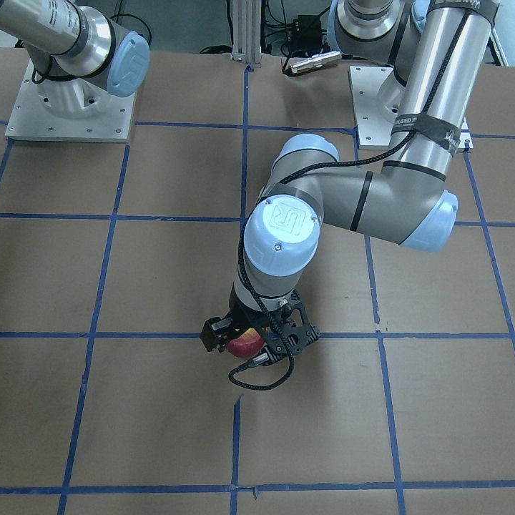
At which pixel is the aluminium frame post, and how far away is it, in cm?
(246, 16), 109.2 cm
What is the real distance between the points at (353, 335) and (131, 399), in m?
0.38
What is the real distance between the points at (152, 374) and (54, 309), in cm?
21.5
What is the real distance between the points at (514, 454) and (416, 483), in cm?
16.5
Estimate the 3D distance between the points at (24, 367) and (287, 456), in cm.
44.5
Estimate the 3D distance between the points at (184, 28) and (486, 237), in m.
1.87
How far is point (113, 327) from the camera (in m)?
0.85
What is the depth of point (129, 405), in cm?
79.0
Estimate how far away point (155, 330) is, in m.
0.85
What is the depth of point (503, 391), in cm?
82.7
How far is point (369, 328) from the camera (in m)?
0.87
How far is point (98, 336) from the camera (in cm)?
84.0
